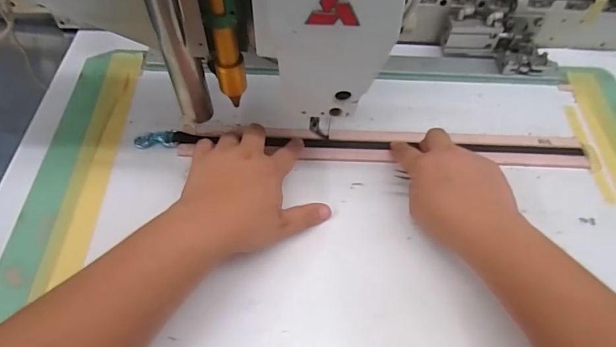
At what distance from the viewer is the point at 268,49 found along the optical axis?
32.2cm

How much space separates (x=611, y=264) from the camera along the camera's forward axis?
0.409 m

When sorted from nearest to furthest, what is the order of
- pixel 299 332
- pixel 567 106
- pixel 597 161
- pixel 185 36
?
pixel 185 36 → pixel 299 332 → pixel 597 161 → pixel 567 106

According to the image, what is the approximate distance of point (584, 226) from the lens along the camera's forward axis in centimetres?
43.1

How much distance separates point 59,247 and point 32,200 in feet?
0.221

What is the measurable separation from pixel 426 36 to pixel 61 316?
0.527 meters

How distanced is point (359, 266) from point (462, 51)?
1.104ft

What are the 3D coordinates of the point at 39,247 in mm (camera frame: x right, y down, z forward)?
(-255, 71, 385)

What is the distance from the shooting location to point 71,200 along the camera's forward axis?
0.416 metres

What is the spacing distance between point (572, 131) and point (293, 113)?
0.358 metres

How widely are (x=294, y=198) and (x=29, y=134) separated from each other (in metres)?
0.315

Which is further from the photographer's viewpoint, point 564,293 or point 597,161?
point 597,161

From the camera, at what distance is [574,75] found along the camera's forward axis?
1.807 ft

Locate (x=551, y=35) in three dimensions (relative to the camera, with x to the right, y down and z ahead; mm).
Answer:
(340, -193, 564)

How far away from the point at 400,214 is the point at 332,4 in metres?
0.229

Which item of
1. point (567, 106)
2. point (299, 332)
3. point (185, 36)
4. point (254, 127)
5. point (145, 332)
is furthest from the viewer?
point (567, 106)

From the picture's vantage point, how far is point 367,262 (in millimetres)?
398

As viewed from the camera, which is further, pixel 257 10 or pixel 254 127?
pixel 254 127

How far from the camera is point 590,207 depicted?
44.3 cm

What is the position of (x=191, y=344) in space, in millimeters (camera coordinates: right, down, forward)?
(-101, 148, 352)

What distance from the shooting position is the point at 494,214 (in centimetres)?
34.4

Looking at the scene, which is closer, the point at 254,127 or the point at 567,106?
the point at 254,127

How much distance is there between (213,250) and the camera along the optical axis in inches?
12.81
